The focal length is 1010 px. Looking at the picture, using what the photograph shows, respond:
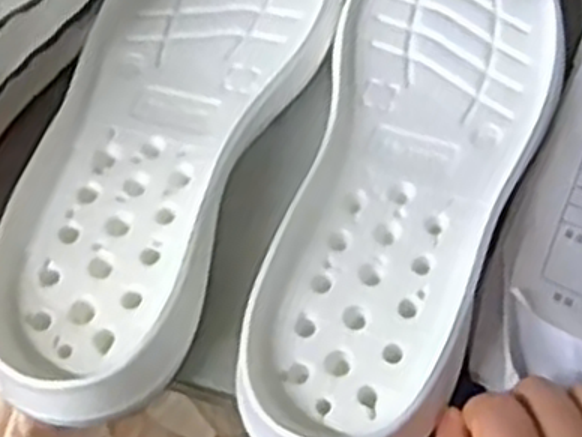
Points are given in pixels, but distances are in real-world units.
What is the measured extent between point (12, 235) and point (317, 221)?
129 mm

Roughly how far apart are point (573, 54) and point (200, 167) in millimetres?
185

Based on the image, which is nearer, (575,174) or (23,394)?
(23,394)

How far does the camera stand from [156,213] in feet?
1.46

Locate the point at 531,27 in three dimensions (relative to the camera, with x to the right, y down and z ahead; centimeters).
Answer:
(11.3, -9.0, 46.6)

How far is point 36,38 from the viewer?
461mm

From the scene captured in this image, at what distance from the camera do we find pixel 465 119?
1.486 ft

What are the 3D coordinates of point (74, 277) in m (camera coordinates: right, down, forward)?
(-0.091, 0.025, 0.435)

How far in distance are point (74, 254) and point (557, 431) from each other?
8.42 inches

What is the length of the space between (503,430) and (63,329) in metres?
0.18

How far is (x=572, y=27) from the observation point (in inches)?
18.88

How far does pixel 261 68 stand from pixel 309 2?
0.129ft

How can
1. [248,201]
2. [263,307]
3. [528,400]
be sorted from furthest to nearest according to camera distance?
1. [248,201]
2. [263,307]
3. [528,400]

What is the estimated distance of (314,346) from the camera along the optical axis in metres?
0.41

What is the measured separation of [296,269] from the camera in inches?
16.58

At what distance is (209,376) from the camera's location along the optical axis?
1.448 feet

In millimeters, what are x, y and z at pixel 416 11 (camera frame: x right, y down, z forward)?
(60, -100, 479)

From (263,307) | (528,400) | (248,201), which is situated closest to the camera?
(528,400)

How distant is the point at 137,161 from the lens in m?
0.46

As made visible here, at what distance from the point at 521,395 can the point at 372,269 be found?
3.25 inches

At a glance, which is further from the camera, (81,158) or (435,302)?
(81,158)

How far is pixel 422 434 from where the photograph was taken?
397mm

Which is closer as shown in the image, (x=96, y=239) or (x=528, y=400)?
(x=528, y=400)
